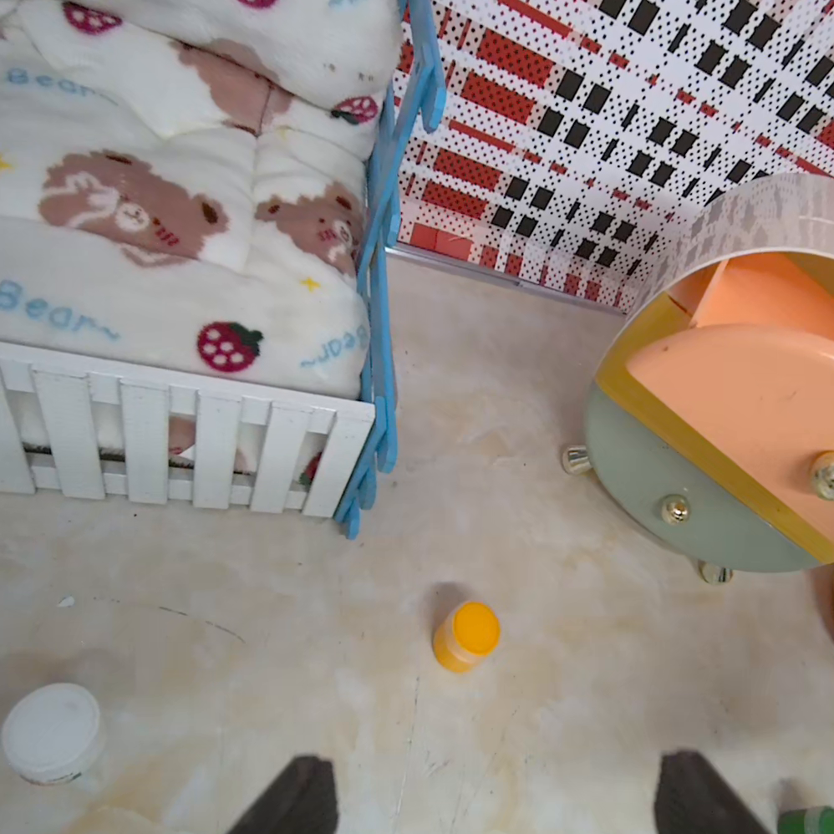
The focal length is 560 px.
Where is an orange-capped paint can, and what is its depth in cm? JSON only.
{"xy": [469, 633], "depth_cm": 33.6}
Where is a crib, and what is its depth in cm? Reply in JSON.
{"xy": [89, 469], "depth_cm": 29.2}
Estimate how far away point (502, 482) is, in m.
0.456
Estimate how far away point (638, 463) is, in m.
0.439
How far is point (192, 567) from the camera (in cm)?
32.0
